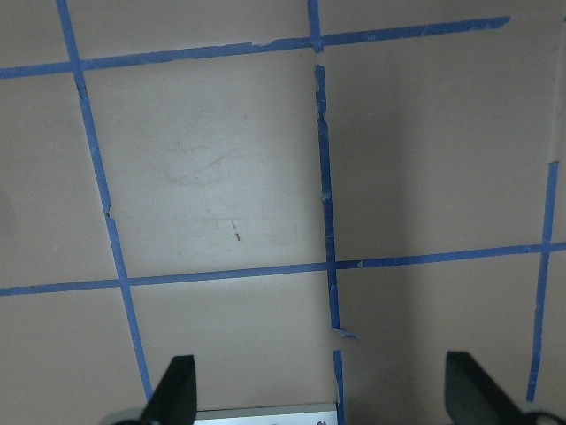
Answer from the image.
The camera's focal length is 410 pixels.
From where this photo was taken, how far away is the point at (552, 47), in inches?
15.5 in

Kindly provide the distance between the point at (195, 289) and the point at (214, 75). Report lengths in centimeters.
23.9 cm

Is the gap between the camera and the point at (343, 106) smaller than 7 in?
nope

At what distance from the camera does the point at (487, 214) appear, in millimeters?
446 mm

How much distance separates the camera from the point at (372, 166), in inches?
17.0 in

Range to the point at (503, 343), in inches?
19.5 in

